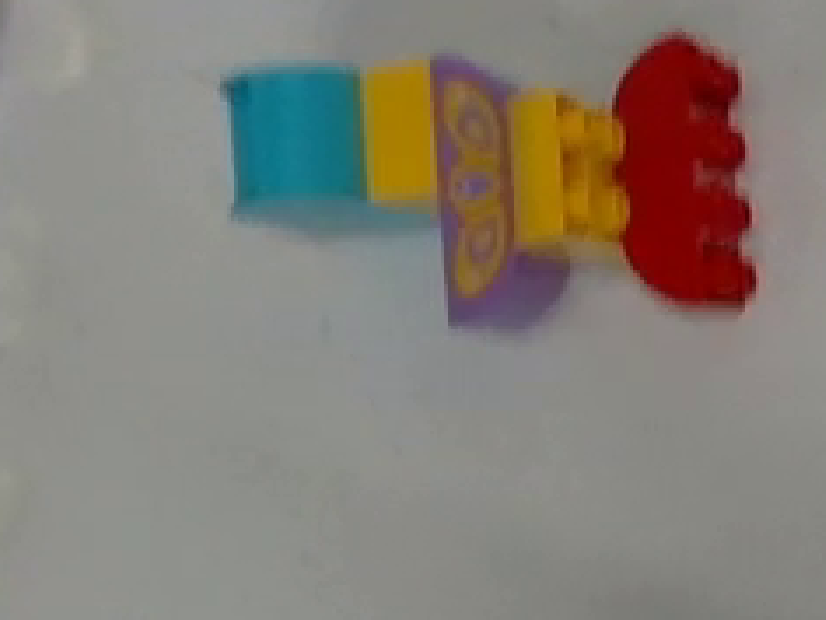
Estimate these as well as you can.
- camera range to the red lego located at (673, 99): 31.5 cm.
- the red lego located at (673, 99) length estimate: 6.0 cm.
- real distance the cyan-teal lego located at (299, 117) to the red lego located at (673, 99): 8.7 cm.
